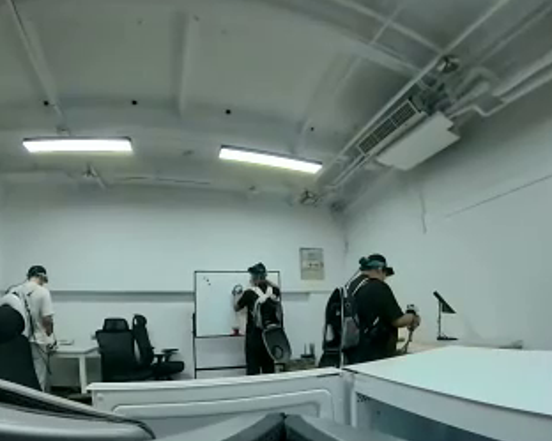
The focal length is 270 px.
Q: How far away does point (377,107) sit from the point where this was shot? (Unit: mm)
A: Around 3100 mm
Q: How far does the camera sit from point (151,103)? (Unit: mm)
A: Around 3000 mm
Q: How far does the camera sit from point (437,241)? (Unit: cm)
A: Around 290.2 cm
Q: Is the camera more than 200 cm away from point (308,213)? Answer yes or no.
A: Yes
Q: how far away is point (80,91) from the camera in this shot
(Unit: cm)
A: Around 261.9 cm
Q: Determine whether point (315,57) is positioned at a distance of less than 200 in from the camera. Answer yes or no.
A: Yes
